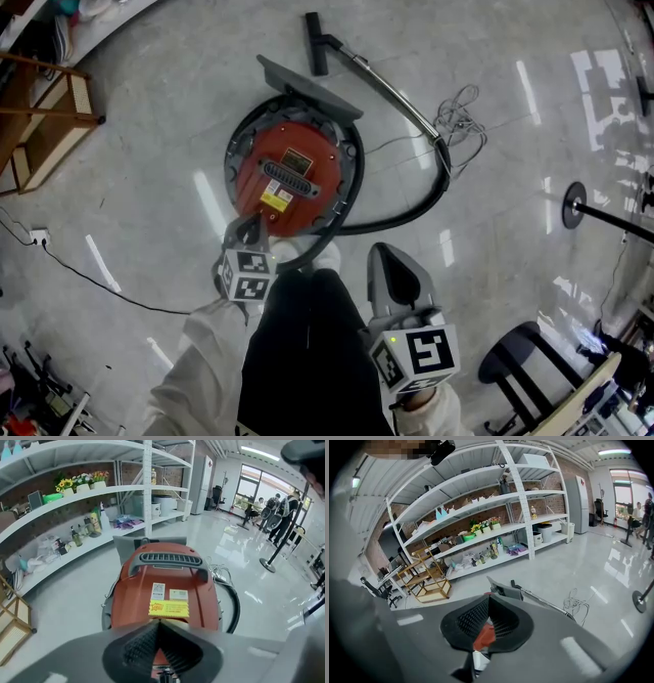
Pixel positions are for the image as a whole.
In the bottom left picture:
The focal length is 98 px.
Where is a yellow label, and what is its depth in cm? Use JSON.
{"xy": [168, 609], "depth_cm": 14.5}
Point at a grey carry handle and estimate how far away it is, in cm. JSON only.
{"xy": [165, 559], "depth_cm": 15.6}
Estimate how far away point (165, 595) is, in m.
0.158
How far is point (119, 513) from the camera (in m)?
1.271
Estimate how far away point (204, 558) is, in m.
0.946
